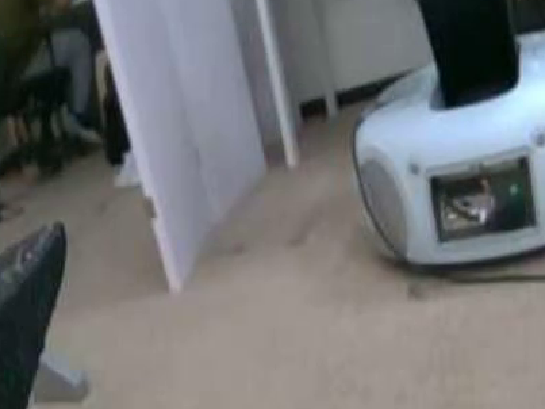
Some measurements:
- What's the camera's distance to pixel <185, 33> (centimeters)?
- 195.9 centimeters
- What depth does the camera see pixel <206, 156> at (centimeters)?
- 197.8 centimeters
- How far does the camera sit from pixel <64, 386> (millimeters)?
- 1306 millimeters
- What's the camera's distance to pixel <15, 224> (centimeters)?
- 290.1 centimeters
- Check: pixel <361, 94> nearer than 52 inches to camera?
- no
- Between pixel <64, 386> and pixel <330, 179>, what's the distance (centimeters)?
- 94.2 centimeters
